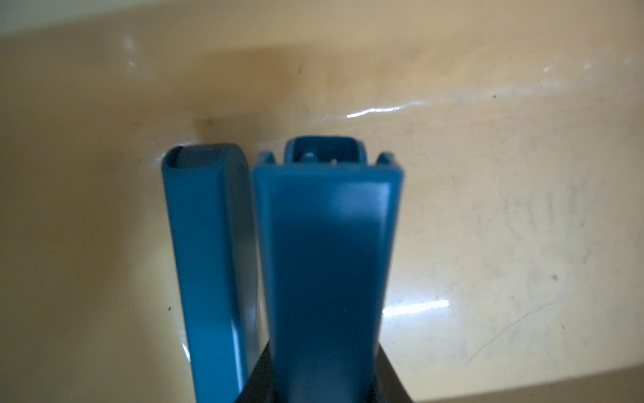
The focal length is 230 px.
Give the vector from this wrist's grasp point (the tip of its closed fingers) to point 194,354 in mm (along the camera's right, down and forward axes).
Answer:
(-58, 15, 7)

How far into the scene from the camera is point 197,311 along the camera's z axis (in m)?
0.099

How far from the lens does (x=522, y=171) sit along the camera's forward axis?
12.0 cm

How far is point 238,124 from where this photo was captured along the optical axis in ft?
0.358

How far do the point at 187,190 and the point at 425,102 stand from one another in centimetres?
11.4

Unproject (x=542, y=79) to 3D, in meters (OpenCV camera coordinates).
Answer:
(0.107, -0.055, 0.109)

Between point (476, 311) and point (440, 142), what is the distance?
97 millimetres

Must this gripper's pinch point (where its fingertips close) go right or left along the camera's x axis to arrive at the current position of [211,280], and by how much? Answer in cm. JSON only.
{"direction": "left", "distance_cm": 4.7}

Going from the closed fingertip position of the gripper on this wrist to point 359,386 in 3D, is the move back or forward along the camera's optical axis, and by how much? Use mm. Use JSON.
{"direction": "back", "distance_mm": 35}

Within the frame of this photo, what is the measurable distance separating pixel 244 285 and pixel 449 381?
143 millimetres

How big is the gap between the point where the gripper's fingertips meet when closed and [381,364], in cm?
3.3

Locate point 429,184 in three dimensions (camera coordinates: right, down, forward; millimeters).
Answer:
(58, -8, 120)

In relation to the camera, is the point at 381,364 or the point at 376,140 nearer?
the point at 381,364

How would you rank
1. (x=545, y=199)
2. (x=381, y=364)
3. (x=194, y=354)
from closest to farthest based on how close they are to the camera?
(x=381, y=364) < (x=194, y=354) < (x=545, y=199)

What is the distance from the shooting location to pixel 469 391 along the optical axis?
0.478ft

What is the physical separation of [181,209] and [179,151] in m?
0.024

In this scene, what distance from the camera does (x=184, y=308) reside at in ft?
0.325

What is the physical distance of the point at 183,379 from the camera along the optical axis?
13.7cm

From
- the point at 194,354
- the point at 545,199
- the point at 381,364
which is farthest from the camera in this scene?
the point at 545,199

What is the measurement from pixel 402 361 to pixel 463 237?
0.081 m

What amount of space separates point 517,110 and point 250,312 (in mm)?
164

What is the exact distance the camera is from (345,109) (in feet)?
0.358

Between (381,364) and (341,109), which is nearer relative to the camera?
(381,364)

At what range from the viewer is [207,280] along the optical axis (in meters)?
0.097

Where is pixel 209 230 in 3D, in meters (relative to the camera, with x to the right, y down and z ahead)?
(-0.046, 0.012, 0.094)

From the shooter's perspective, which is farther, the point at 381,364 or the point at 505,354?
the point at 505,354

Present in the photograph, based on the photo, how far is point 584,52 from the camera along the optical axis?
0.353 ft
